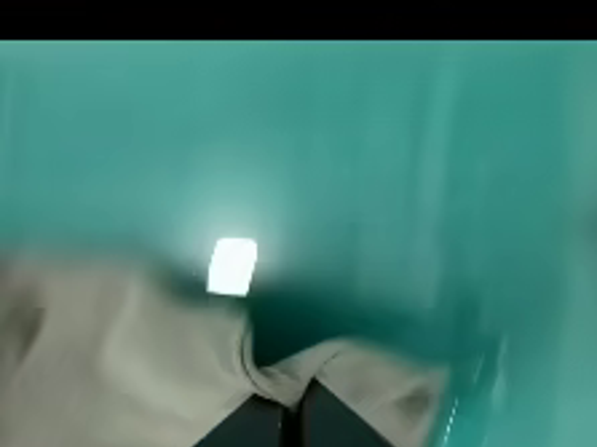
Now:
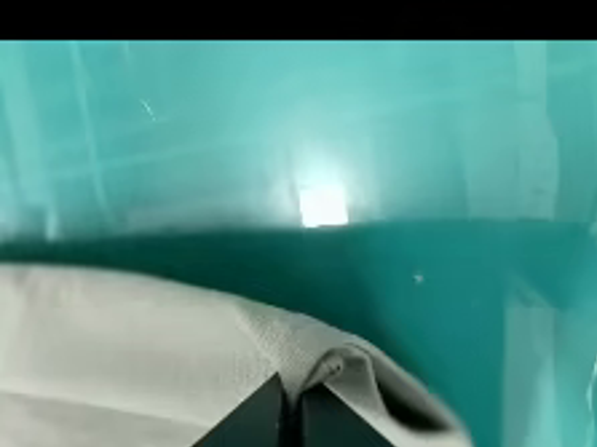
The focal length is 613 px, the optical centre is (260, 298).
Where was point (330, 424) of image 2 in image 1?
on the gripper
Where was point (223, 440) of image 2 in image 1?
on the gripper
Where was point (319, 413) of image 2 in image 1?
on the gripper
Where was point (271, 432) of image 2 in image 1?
on the gripper
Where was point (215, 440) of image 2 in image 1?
on the gripper
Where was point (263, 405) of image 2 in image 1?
on the gripper
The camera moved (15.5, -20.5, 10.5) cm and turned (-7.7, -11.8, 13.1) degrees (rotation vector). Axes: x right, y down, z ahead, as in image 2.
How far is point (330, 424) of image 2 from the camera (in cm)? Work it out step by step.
Same point in image 1: it moves with the camera, so can't triangulate
Depth ~ 13.1 cm
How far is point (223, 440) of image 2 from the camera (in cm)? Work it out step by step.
Same point in image 1: it moves with the camera, so can't triangulate
Depth ~ 12.3 cm
